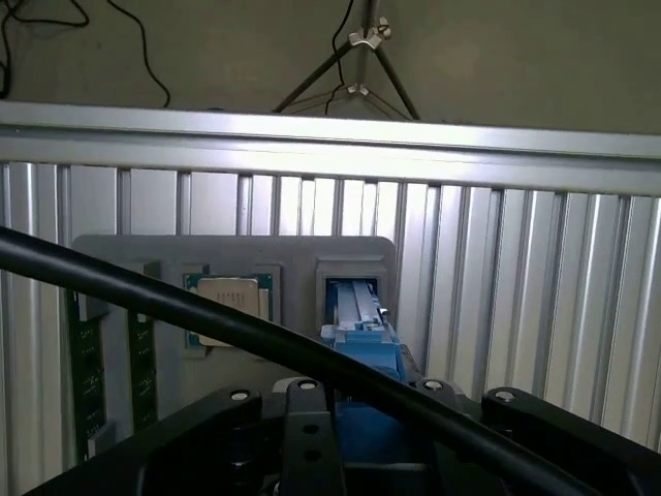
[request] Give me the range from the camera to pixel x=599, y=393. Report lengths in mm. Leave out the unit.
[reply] 269
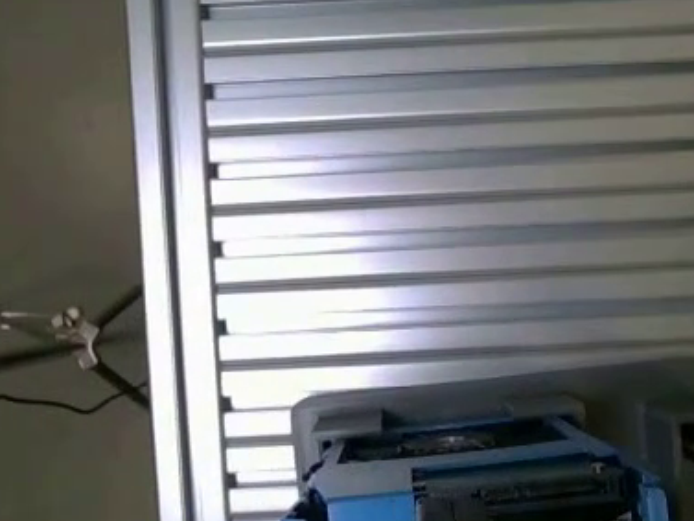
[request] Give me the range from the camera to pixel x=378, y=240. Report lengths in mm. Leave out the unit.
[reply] 375
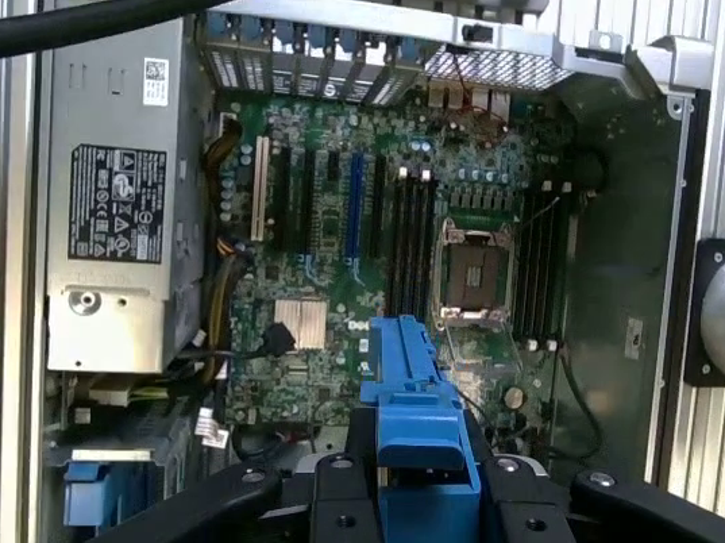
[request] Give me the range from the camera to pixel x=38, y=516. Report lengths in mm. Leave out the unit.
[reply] 304
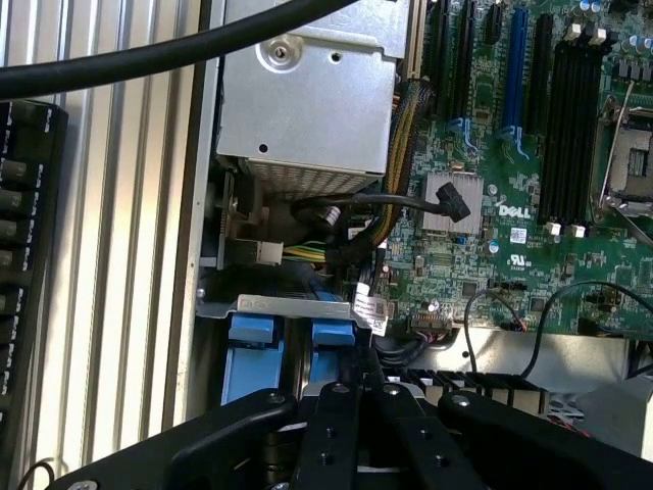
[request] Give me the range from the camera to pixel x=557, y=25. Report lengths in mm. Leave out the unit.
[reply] 312
